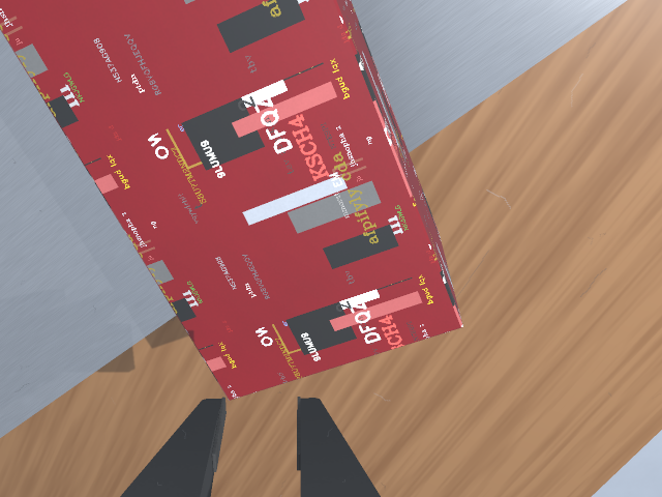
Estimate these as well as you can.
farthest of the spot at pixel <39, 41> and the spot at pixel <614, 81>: The spot at pixel <614, 81>.
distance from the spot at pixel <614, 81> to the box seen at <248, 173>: 173 mm.
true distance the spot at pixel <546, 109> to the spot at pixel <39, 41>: 208 mm.
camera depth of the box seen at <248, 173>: 208 mm.
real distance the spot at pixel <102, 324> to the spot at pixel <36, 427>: 95 mm.
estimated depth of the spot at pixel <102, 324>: 343 mm.
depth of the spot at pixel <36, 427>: 381 mm.
